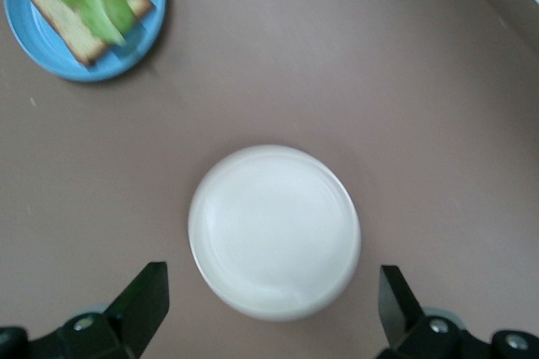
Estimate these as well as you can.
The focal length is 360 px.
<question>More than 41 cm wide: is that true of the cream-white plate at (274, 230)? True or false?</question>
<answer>false</answer>
